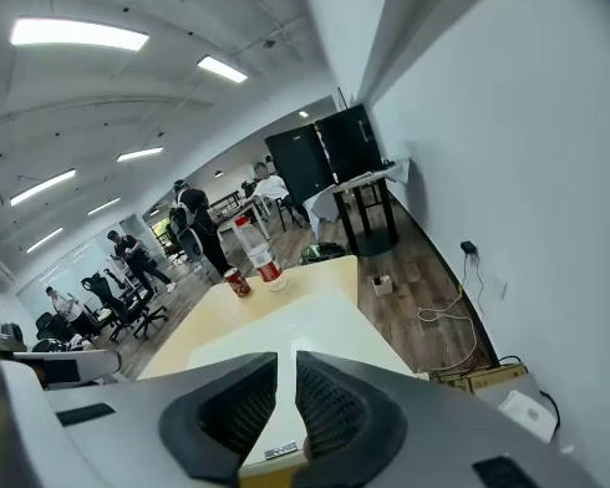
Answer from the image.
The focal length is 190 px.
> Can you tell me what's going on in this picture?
A gripper with black ribbed fingers reaches over a light-coloured table holding a red can and a clear and red container, in an office-like room with several people and chairs in the background.
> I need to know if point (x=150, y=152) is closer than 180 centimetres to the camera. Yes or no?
no
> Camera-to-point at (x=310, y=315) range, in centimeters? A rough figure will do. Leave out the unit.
30
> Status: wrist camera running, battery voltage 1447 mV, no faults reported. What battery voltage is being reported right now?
The reported battery voltage is 1447 mV.
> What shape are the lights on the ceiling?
Most of them are long, narrow rectangles.
